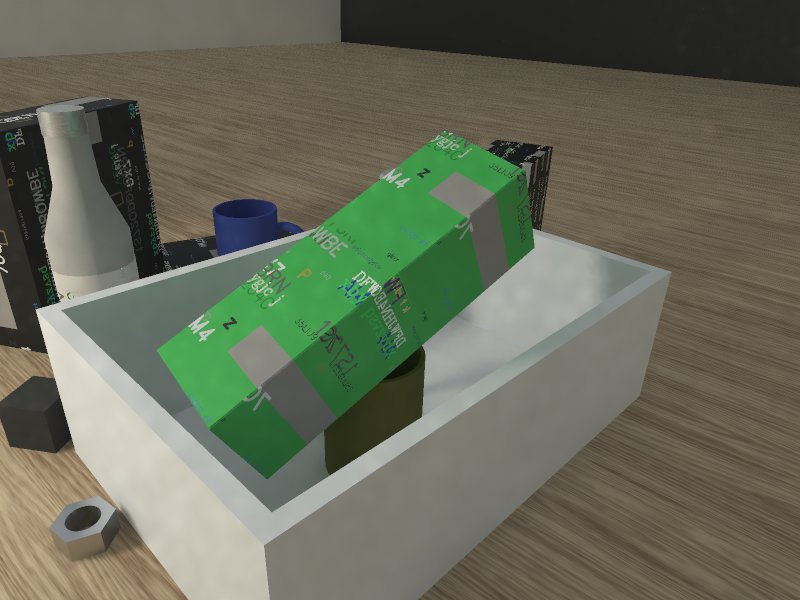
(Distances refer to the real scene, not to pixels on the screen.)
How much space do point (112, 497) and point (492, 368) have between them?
0.325 m

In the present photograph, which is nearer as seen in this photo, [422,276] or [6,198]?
[422,276]

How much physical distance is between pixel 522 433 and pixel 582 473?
10.0 cm

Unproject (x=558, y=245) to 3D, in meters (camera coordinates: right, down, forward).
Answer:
(0.139, -0.048, 0.526)

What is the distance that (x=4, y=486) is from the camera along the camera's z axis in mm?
412

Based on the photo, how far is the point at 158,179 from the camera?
107.8cm

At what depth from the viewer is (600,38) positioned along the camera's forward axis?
3.052 metres

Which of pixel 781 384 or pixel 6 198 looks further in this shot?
pixel 781 384

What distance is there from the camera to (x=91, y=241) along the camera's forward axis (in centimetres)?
44.0

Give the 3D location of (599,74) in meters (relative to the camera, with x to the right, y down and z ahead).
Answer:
(0.936, -1.057, 2.808)

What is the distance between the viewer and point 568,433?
430 millimetres

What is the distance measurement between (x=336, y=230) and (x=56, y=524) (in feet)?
0.808

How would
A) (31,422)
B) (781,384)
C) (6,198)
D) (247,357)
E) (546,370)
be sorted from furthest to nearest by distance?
(781,384)
(6,198)
(31,422)
(546,370)
(247,357)

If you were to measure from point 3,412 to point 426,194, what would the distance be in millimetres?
343

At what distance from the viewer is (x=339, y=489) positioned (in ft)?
0.841

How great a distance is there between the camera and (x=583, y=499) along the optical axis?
0.417 m

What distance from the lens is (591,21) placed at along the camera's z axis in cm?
305.3
